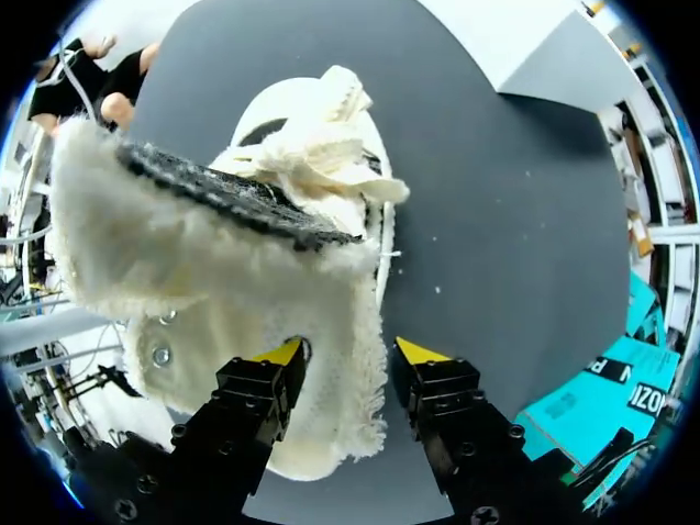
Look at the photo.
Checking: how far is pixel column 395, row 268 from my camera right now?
I'd say 14.9 centimeters.
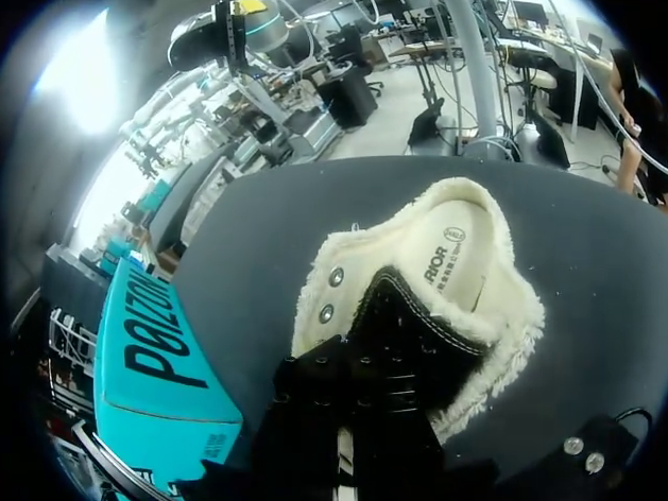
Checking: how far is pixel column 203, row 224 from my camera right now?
I'd say 50.6 centimeters.
